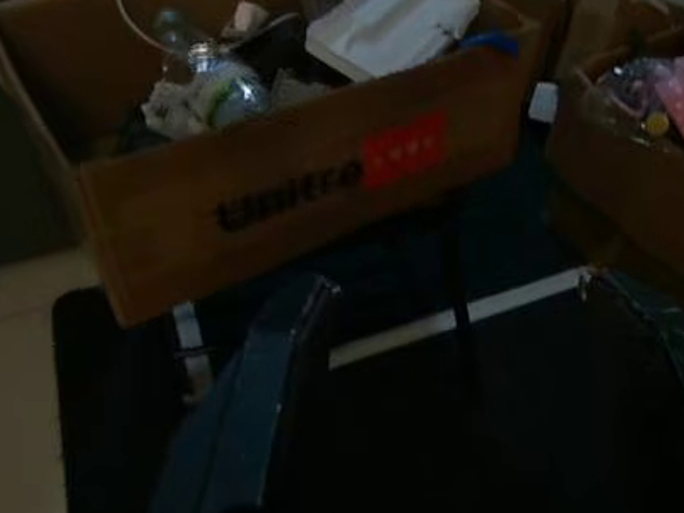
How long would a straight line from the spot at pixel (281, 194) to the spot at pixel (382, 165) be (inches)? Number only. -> 4.1
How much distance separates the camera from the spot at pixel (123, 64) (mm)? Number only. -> 783
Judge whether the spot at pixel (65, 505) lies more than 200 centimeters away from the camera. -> no
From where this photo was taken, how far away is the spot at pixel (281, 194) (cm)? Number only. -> 61.5
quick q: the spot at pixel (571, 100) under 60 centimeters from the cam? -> no
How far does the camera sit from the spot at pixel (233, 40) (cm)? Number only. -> 70.0
